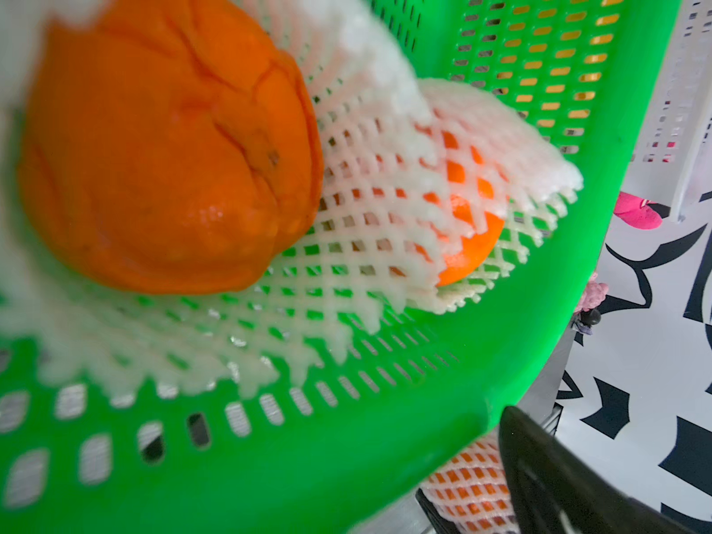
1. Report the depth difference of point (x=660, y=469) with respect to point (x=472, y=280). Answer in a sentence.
Relative to the camera, point (x=660, y=469) is deeper than point (x=472, y=280) by 0.462 metres.
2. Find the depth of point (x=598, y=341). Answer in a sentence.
Relative to the camera, point (x=598, y=341) sits at a depth of 0.660 metres.
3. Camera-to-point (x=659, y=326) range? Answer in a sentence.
Point (x=659, y=326) sits 0.592 metres from the camera.
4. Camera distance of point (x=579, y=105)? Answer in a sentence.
The estimated depth of point (x=579, y=105) from the camera is 0.132 metres.
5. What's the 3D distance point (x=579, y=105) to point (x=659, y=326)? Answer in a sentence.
In the real scene, point (x=579, y=105) and point (x=659, y=326) are separated by 0.688 metres, point to point.
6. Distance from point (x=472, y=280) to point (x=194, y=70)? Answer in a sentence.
The segment joining point (x=194, y=70) and point (x=472, y=280) has a length of 0.122 metres.
